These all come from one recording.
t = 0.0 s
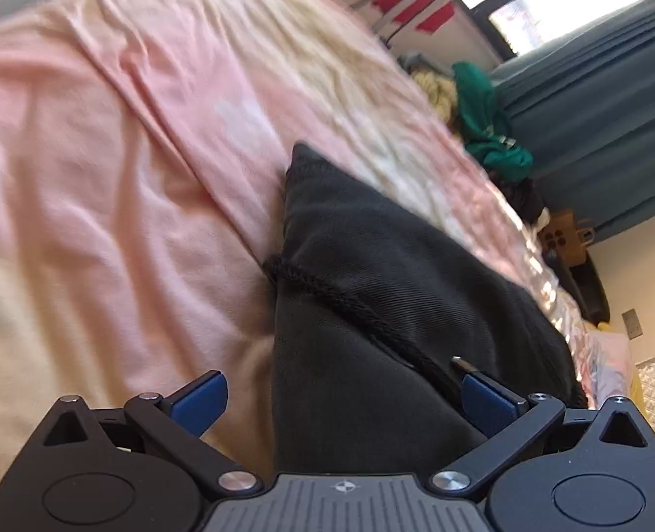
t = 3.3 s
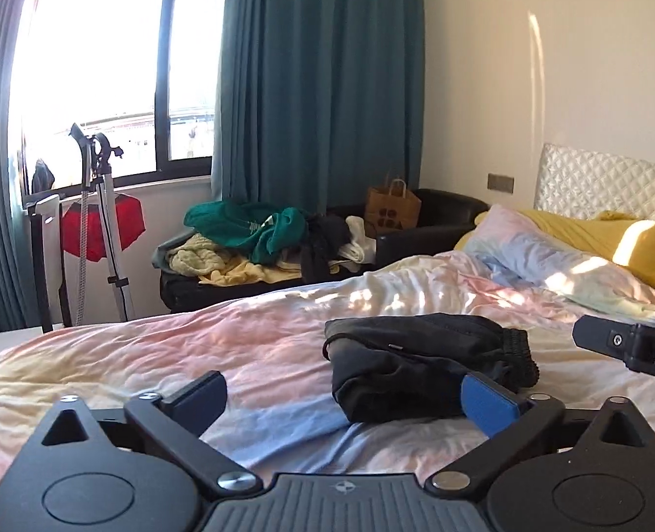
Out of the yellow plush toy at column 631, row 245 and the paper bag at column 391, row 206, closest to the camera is the yellow plush toy.
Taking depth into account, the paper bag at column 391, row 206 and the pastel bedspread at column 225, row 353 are 1441 mm apart.
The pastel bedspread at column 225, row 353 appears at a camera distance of 687 mm.
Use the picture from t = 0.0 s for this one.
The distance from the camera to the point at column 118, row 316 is 136 mm.
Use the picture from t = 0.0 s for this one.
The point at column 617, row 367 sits 981 mm from the camera.
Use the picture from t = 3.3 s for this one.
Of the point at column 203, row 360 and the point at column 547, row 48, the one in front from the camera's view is the point at column 203, row 360.
